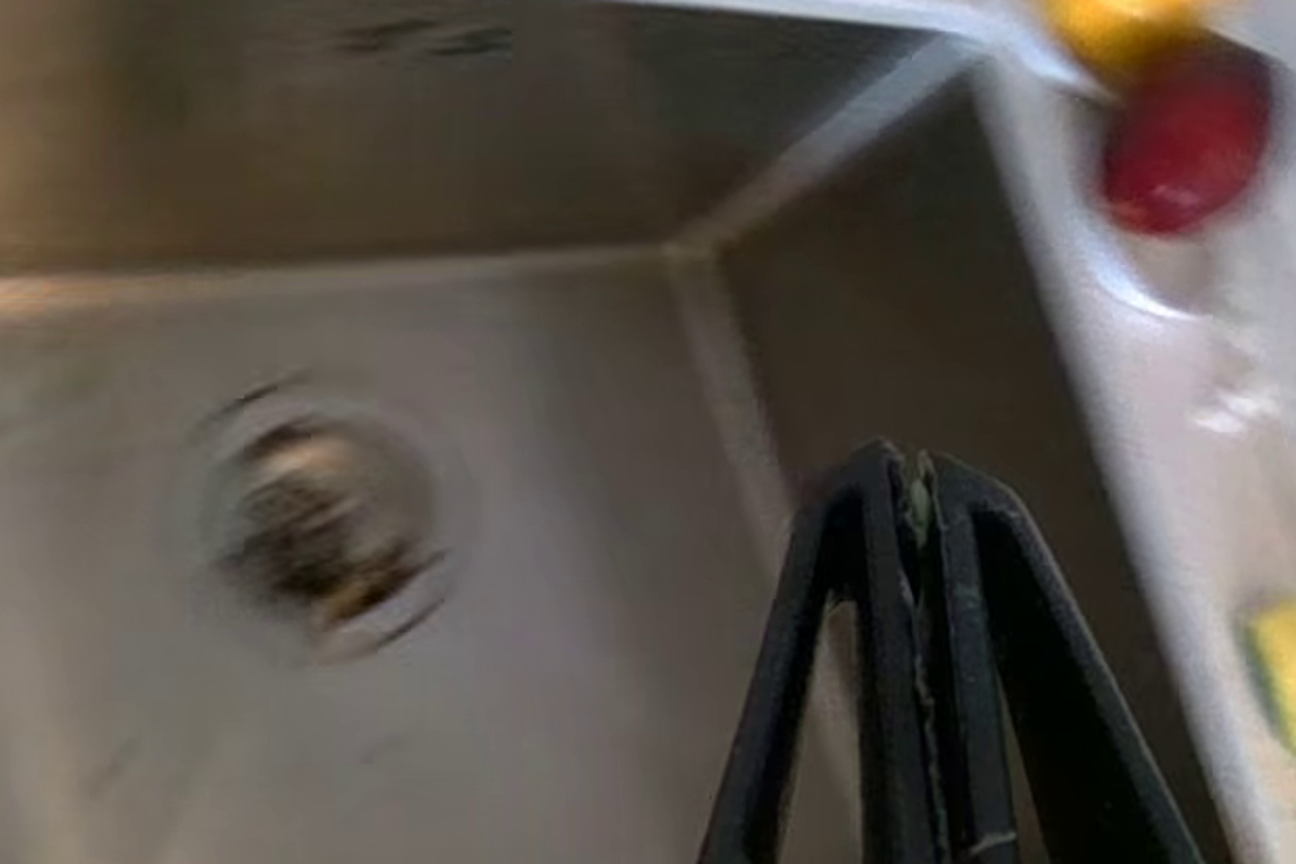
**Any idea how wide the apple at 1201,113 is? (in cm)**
Approx. 6.4 centimeters.

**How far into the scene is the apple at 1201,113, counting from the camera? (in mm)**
Approx. 545 millimeters.

